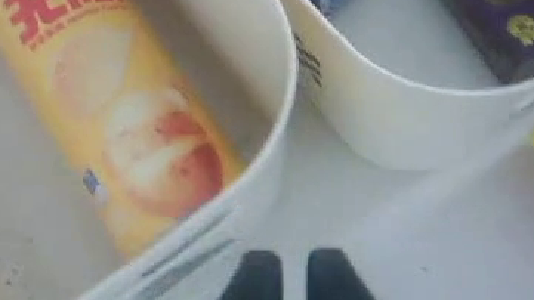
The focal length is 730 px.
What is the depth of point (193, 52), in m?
0.382
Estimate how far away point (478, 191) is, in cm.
37.5
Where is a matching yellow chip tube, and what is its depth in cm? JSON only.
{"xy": [90, 61], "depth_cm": 32.0}
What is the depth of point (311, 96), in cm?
34.3
